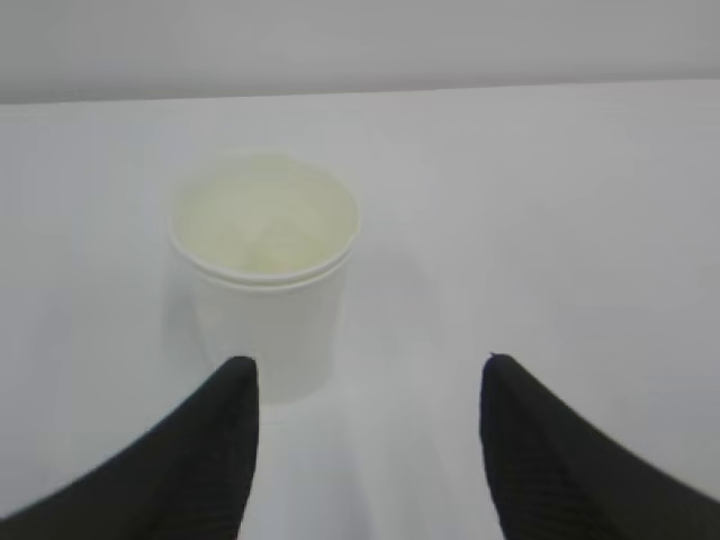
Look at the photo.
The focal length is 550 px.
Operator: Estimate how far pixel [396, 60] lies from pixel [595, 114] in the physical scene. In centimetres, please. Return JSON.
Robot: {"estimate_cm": 17.3}
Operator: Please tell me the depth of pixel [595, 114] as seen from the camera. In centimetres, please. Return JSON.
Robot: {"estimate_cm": 45.9}
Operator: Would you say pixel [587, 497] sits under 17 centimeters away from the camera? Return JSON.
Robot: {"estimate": true}
